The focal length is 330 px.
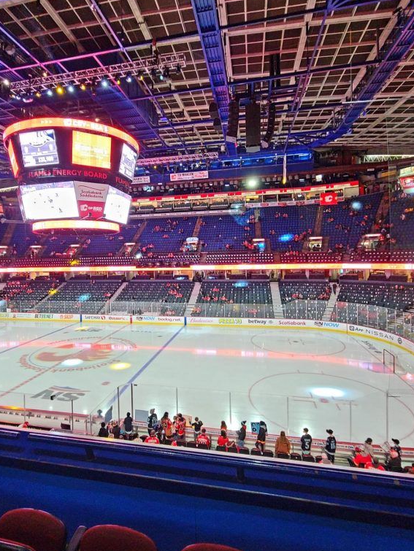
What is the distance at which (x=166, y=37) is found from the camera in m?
8.76

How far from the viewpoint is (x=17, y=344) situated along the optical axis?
61.4ft

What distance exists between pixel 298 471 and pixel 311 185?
90.0 ft

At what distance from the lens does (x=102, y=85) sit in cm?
983

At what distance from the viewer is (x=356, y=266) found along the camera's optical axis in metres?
26.2

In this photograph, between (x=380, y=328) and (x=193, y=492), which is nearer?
(x=193, y=492)

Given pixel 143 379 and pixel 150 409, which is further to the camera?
pixel 143 379

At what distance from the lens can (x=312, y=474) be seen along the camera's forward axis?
2.35m

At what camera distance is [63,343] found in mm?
19247

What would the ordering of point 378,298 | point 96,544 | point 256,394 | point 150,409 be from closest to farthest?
1. point 96,544
2. point 150,409
3. point 256,394
4. point 378,298

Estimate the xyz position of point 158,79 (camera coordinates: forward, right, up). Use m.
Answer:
(11.04, -1.70, 6.85)

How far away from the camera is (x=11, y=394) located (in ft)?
36.4

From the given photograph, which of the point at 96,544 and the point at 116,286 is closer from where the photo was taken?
the point at 96,544

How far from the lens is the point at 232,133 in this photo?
10293 mm

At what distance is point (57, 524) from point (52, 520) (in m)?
0.04

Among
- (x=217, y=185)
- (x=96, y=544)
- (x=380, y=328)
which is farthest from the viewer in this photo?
(x=217, y=185)

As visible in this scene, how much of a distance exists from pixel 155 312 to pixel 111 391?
1434cm

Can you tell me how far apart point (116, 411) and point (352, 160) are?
2754 centimetres

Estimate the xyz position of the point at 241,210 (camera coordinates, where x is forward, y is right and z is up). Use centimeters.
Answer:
(3377, 338, 672)

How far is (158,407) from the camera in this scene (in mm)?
10046

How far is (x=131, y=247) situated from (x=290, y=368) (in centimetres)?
2596

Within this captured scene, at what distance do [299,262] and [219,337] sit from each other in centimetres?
1160

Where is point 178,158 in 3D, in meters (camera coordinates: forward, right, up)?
(17.33, -1.57, 6.34)
